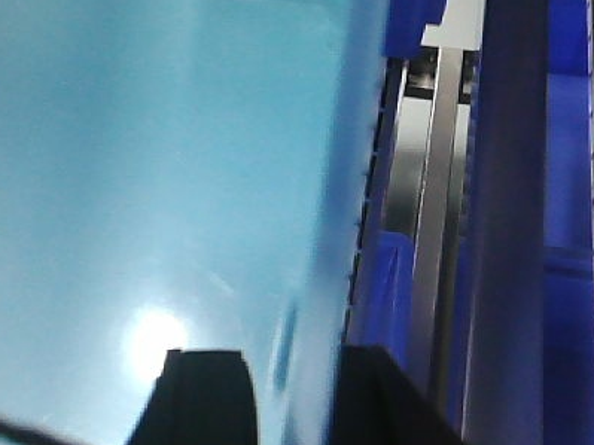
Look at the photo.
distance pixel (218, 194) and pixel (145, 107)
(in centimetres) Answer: 3.3 cm.
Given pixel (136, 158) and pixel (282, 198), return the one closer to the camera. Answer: Pixel (136, 158).
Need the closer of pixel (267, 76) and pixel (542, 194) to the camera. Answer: Pixel (267, 76).
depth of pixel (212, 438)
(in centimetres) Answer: 9.0 cm.
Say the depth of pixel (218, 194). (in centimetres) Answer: 22.0 cm.
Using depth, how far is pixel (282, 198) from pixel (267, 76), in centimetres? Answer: 4.2 cm.
